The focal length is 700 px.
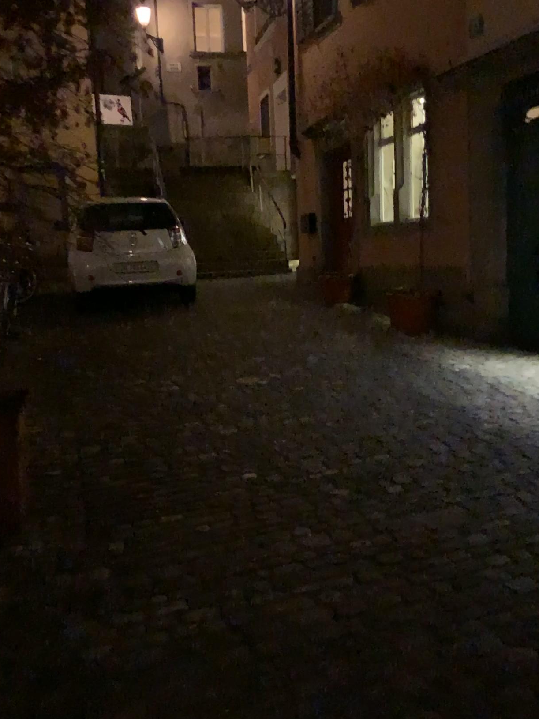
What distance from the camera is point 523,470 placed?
3.43m

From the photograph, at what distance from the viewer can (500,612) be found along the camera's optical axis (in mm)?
2283

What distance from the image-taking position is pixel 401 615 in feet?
7.55

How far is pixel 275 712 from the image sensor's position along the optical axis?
1.90m

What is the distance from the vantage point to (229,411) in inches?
183

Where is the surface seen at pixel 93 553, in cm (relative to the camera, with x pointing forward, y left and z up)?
(289, 73, -80)

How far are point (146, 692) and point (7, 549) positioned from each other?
117 centimetres

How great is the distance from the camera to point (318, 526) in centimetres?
300

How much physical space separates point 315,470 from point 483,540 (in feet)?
3.44

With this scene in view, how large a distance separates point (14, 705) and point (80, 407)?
2980 mm

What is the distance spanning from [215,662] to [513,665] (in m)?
0.87

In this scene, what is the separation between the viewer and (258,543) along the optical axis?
2885 mm

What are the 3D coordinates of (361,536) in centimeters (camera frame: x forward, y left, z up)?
(288, -38, -72)

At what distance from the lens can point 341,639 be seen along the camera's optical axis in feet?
7.21

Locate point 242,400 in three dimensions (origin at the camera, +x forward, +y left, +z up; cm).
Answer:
(483, 19, -29)

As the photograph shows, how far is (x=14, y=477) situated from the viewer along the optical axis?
2.91 m

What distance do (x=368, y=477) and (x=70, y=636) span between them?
1.67 metres
